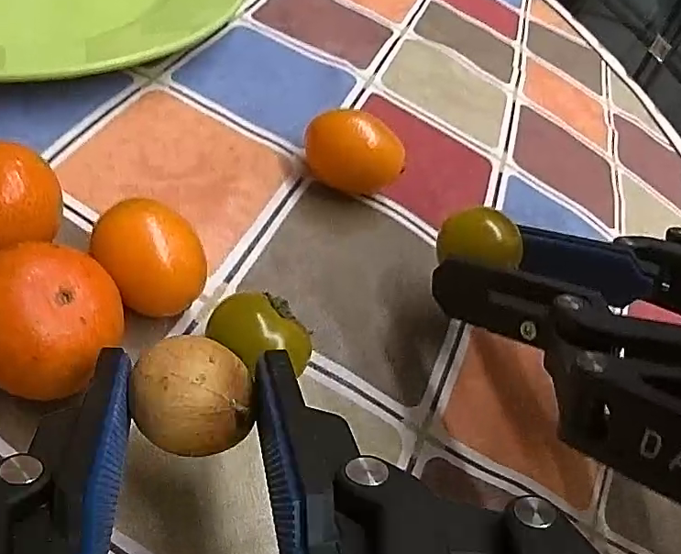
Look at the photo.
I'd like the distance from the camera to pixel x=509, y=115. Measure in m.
About 0.298 metres from the camera.
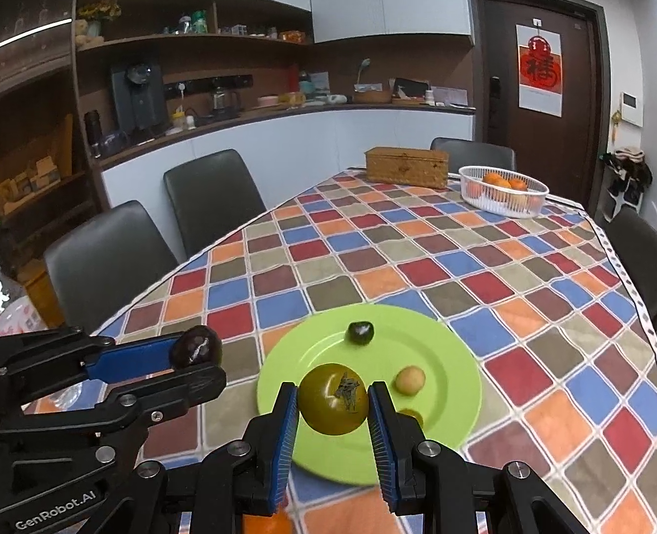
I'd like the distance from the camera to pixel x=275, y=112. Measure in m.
About 1.436 metres from the camera.
